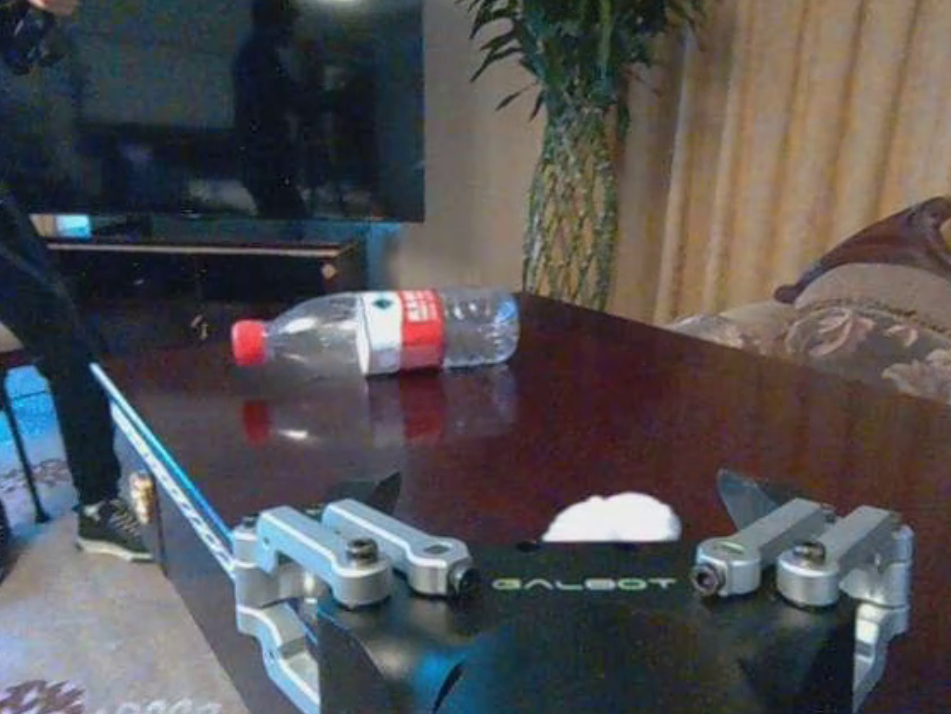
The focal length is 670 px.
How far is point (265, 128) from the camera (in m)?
2.28
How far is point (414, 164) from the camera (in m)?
2.37
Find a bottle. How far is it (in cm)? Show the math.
Pixel: (374, 332)
Endpoints: (232, 338), (517, 328)
Size in the image = √((517 - 232)² + (338 - 328)²) = 285 px
Physical size ≈ 20.6 cm
Depth = focal length · physical size / size in the image = 670 · 20.6 / 285 = 48.4 cm
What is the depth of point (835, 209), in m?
2.20
